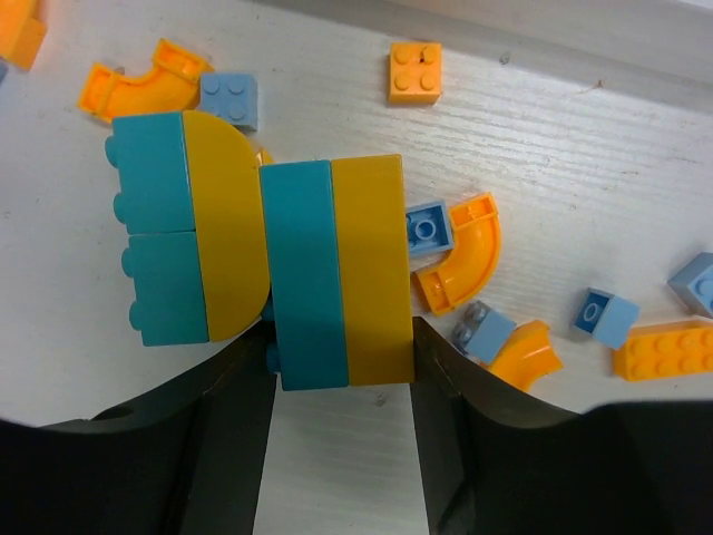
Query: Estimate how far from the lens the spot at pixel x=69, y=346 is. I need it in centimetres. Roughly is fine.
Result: 16 centimetres.
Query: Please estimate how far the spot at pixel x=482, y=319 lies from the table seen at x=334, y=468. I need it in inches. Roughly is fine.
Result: 3 inches.
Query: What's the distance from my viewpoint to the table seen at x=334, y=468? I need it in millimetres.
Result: 162 millimetres.
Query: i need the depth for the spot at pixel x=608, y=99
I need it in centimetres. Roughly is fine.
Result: 15 centimetres.
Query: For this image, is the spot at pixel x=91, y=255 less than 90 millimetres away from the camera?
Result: No.
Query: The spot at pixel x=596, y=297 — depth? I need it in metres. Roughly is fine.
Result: 0.15 metres.
